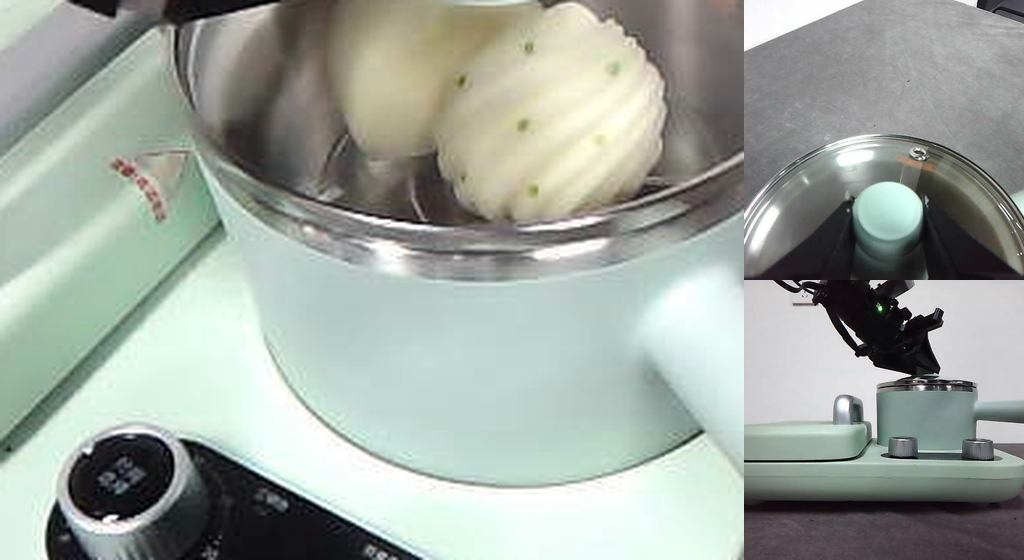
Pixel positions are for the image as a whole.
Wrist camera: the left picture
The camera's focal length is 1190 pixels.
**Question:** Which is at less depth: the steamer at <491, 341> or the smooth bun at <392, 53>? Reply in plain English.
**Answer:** The steamer at <491, 341> and the smooth bun at <392, 53> differ in depth, and the closer of them is the steamer.

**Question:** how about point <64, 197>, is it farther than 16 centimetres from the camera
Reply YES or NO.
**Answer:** YES.

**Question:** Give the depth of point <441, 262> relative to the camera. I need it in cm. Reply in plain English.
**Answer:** The depth at point <441, 262> is 24.4 centimetres.

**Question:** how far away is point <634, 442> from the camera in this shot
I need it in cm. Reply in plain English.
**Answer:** Point <634, 442> appears at a camera distance of 29.0 centimetres.

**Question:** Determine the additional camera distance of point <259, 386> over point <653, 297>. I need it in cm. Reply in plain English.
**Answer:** The depth gap between point <653, 297> and the farther point <259, 386> is 8.2 centimetres.

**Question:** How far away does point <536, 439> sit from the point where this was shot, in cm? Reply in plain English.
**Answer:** Point <536, 439> appears at a camera distance of 28.4 centimetres.

